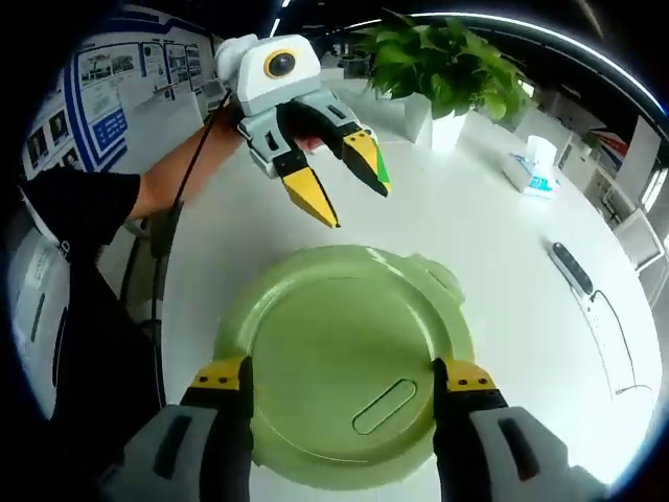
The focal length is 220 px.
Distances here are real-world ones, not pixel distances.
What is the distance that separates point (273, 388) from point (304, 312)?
5.4 centimetres

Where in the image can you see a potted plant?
(440,73)

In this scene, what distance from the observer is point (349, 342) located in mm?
129

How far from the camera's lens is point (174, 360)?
16.9 centimetres

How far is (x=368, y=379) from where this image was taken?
115mm

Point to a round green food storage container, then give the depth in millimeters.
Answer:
[349,365], 120 millimeters

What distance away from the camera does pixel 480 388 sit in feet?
0.228

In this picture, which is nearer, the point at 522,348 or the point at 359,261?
the point at 359,261

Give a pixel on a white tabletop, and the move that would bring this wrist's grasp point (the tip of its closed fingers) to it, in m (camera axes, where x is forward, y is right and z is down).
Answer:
(490, 261), offset (0.123, 0.183, -0.050)

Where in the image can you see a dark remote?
(571, 266)

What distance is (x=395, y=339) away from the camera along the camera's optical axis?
5.12 inches

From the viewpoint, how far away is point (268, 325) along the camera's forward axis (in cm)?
13.2

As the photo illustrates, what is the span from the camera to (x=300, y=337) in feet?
0.426

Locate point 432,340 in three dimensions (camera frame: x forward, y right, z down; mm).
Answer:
(128, 55, 53)

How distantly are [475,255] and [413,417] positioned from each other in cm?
22.7

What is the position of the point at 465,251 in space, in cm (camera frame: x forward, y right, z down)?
(26.1, 15.8, -0.8)

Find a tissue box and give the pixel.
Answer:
(528, 166)

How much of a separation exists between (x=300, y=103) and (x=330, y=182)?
0.183 meters

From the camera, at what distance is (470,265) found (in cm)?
24.8

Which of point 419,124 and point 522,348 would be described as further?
point 419,124

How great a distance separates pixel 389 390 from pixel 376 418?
0.019 meters

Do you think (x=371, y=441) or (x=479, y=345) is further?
(x=479, y=345)
